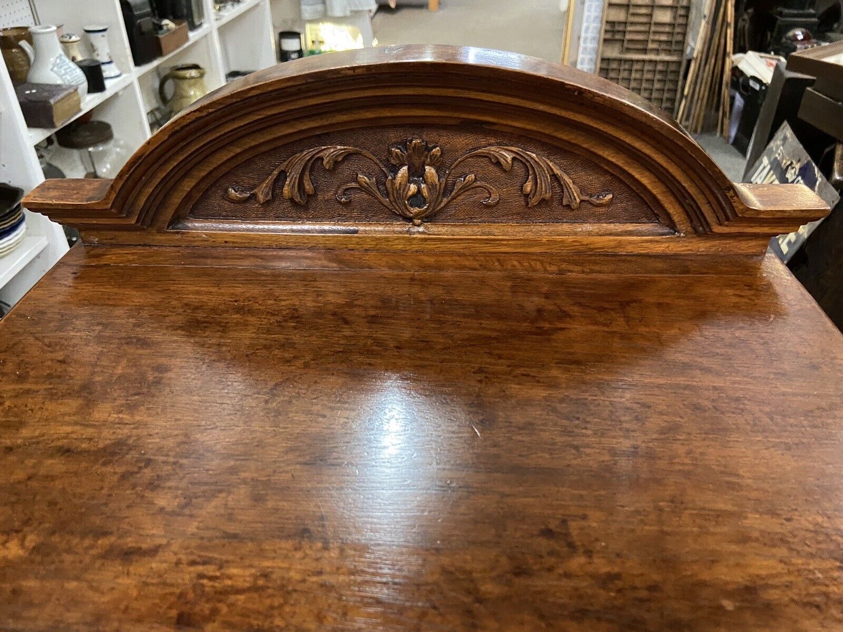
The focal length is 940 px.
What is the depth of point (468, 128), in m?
1.69
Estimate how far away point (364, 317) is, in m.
1.65
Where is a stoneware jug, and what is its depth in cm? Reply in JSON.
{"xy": [51, 61], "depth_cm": 259.6}
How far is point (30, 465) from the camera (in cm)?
144.1
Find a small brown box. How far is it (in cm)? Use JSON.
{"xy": [47, 104], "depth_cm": 249.4}
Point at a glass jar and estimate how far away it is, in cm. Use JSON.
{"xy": [95, 147], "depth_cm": 298.2}
